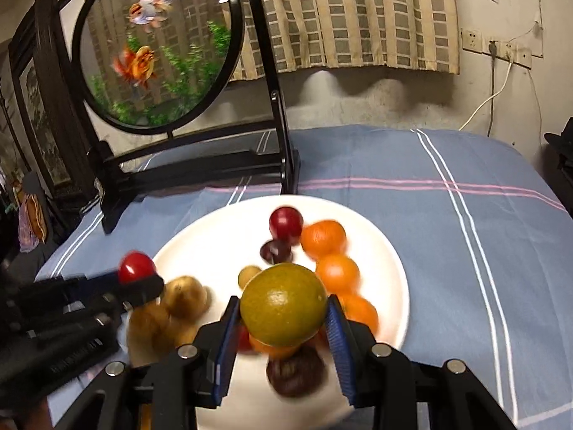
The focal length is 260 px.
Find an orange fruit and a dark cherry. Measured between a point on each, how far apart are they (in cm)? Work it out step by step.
Orange fruit: pixel (324, 237), depth: about 23.3 cm
Dark cherry: pixel (273, 252), depth: about 24.5 cm
Offset in the image plane: about 4.9 cm
Depth offset = 24.5 - 23.3 = 1.2 cm
Straight-line distance = sqrt(offset in the image plane^2 + depth offset^2) = sqrt(4.9^2 + 1.2^2) = 5.0 cm
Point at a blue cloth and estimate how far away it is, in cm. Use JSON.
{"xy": [484, 288], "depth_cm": 18.1}
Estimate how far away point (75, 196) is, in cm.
117.0
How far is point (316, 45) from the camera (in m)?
0.693
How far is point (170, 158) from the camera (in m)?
0.530
